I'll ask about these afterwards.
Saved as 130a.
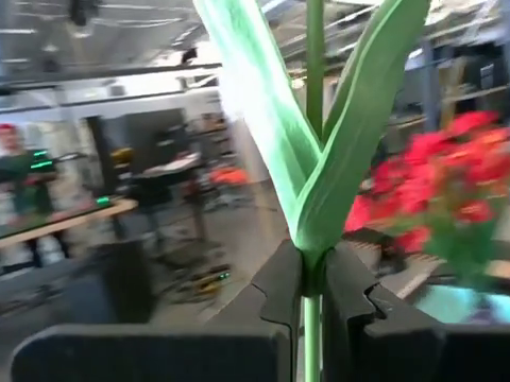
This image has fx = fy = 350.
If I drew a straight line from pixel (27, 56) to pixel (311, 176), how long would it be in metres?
approx 5.23 meters
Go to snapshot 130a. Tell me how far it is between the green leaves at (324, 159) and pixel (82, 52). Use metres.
They're about 5.28 meters apart.
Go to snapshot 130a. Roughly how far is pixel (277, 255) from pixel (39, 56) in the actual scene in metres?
Somewhere around 5.22 meters.
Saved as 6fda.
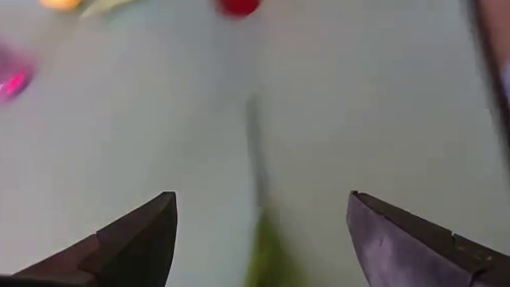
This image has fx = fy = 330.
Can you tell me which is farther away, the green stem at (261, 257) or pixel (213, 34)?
Looks like pixel (213, 34).
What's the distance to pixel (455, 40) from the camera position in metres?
I'd estimate 0.34 meters.
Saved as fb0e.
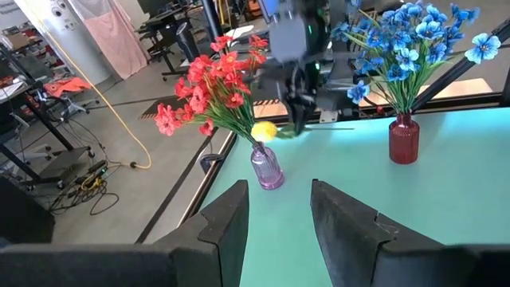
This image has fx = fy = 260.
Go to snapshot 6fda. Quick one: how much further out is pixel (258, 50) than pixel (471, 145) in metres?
Roughly 0.07 meters farther from the camera.
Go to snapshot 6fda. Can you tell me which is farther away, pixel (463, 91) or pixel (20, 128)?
Pixel (20, 128) sits farther back.
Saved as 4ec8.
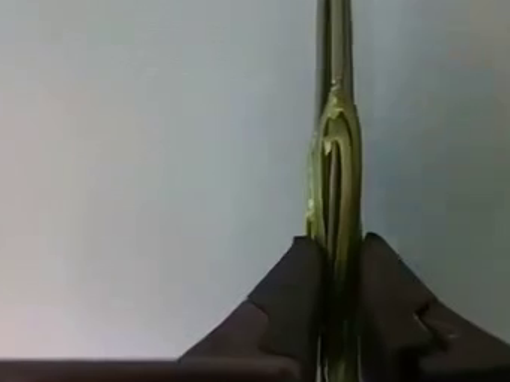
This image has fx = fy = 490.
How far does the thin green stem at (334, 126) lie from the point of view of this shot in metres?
Roughly 0.11 meters from the viewpoint.
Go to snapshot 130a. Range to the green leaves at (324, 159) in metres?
The green leaves at (324, 159) sit about 0.09 meters away.
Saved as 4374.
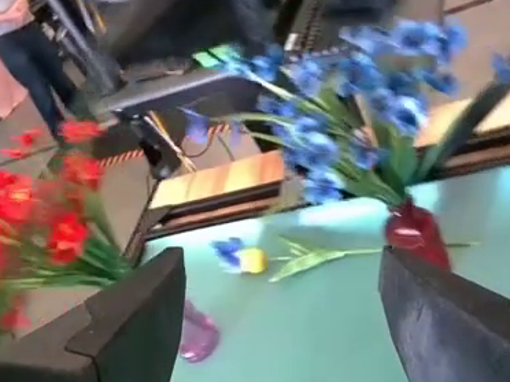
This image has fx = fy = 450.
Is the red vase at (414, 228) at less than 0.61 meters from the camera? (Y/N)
Y
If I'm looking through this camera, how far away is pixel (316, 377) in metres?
Around 0.51 meters.
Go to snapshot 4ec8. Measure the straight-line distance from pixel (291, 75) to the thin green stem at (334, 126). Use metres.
It comes to 0.02 meters.
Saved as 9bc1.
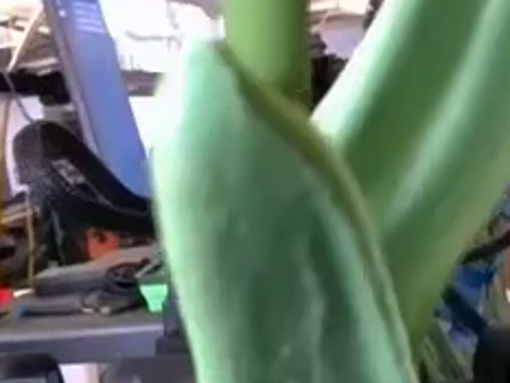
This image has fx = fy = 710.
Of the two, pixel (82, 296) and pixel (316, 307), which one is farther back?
Probably pixel (82, 296).
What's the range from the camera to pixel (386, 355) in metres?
Its depth is about 0.06 meters.
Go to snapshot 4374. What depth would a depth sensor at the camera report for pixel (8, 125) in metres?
Estimated at 4.83 meters.
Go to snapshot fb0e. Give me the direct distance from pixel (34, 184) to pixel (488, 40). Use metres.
3.67 meters or so.
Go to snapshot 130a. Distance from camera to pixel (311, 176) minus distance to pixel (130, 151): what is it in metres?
Close to -2.93 meters.
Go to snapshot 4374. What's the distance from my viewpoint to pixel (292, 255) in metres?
Maybe 0.64 meters.
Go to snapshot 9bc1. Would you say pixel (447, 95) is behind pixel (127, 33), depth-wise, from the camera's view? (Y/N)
N
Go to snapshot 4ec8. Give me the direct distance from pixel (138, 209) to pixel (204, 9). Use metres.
Best guess: 0.06 meters.
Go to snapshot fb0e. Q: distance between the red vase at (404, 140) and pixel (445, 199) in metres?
It's about 0.14 meters.
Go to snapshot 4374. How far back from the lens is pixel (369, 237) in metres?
Around 0.61 meters.
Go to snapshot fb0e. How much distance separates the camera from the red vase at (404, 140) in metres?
Around 0.54 meters.
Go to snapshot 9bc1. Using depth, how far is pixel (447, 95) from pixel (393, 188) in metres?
Around 0.01 meters, point to point.
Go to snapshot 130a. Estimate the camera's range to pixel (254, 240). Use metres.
3.73 meters.
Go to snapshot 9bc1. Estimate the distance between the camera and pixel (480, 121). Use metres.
Looks like 0.08 meters.
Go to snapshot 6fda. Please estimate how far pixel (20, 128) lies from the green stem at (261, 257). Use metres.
Approximately 0.33 meters.
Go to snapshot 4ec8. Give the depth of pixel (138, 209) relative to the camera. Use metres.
Estimated at 0.15 meters.
